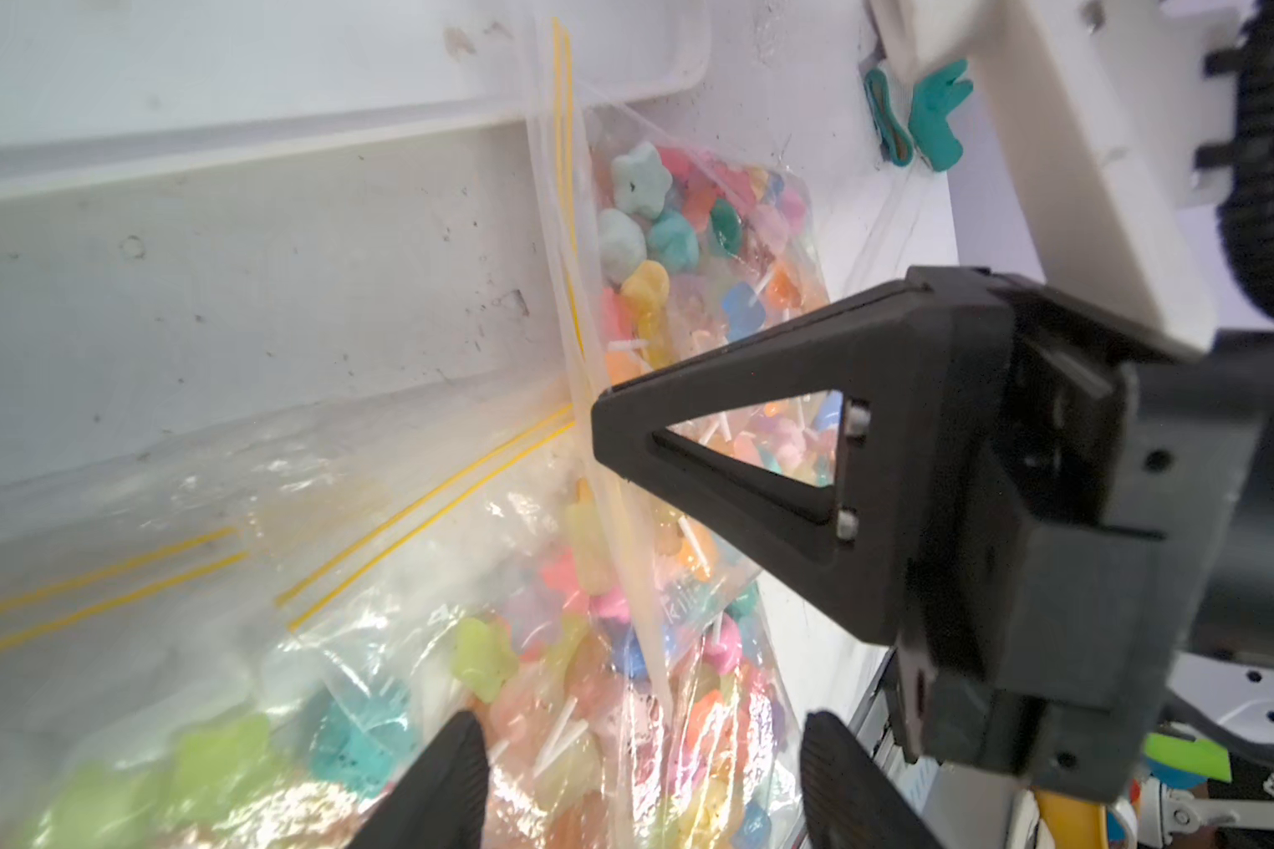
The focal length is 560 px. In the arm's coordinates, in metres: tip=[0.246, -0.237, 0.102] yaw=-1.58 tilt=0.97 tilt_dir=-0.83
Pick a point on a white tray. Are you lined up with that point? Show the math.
White tray: pixel (72, 57)
Spot straight below the gripper: (436, 659)
Gap right in the picture ~ -0.077 m
Gap up in the picture ~ 0.114 m
Picture right, in the arm's axes = (cos(yaw), sin(yaw)) = (cos(-1.58), sin(-1.58)) = (-0.009, -1.000)
Picture up, in the arm's axes = (-sin(yaw), cos(yaw)) = (1.000, -0.009)
Move = gap right * picture right + gap up * picture up = -0.077 * (-0.009, -1.000) + 0.114 * (1.000, -0.009) = (0.115, 0.076) m
New position = tip + move = (0.246, -0.237) + (0.115, 0.076) = (0.361, -0.161) m
Distance to move = sqrt(0.115**2 + 0.076**2) = 0.138 m
Lined up (within 0.02 m)? 0.138 >= 0.02, so no
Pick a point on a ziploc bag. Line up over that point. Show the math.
Ziploc bag: pixel (674, 227)
Spot straight below the gripper: (436, 659)
Gap right in the picture ~ 0.081 m
Gap up in the picture ~ 0.135 m
Picture right, in the arm's axes = (cos(yaw), sin(yaw)) = (cos(-1.58), sin(-1.58)) = (-0.009, -1.000)
Picture up, in the arm's axes = (-sin(yaw), cos(yaw)) = (1.000, -0.009)
Move = gap right * picture right + gap up * picture up = 0.081 * (-0.009, -1.000) + 0.135 * (1.000, -0.009) = (0.134, -0.082) m
New position = tip + move = (0.246, -0.237) + (0.134, -0.082) = (0.380, -0.319) m
Distance to move = sqrt(0.134**2 + (-0.082)**2) = 0.157 m
Lined up already (within 0.02 m)? 0.157 >= 0.02, so no
